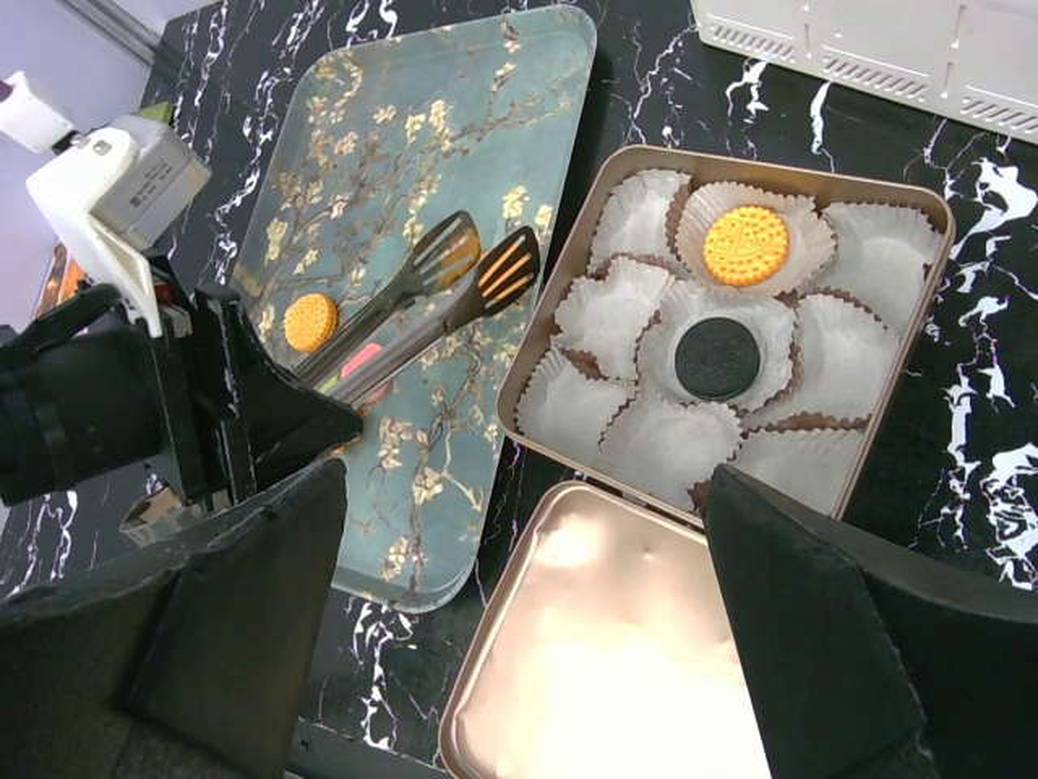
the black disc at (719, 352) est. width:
4.5 centimetres.
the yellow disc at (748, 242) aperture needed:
4.6 centimetres.
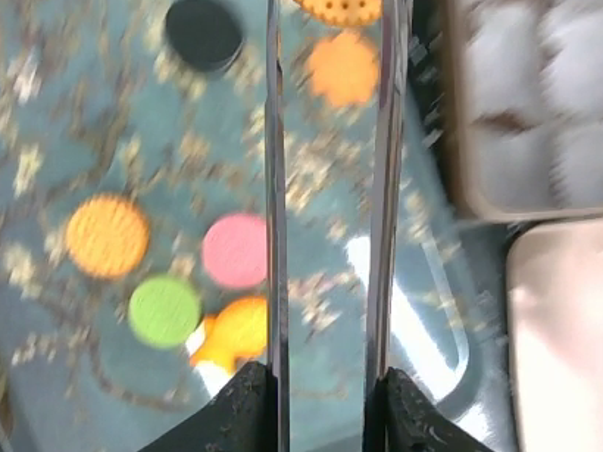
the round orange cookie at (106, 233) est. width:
5.0 centimetres.
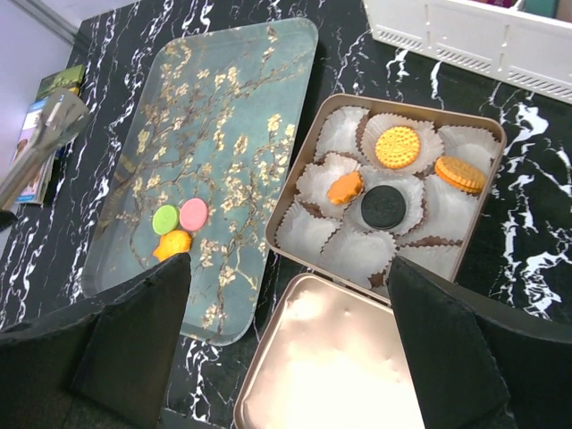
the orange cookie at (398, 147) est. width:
4.6 centimetres.
